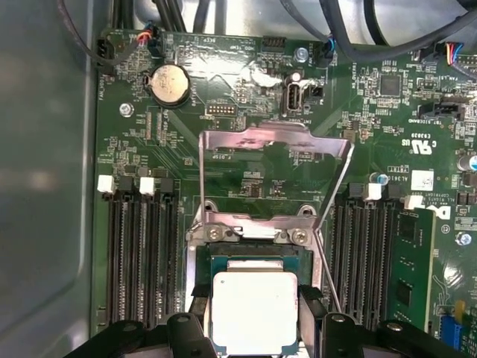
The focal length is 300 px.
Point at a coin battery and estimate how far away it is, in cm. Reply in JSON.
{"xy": [169, 83], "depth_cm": 15.6}
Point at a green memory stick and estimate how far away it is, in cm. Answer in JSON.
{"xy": [414, 260], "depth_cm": 14.7}
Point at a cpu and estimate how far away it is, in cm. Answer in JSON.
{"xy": [252, 312], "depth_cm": 14.2}
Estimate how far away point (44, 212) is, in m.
0.124
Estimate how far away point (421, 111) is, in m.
0.167
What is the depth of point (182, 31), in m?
0.173
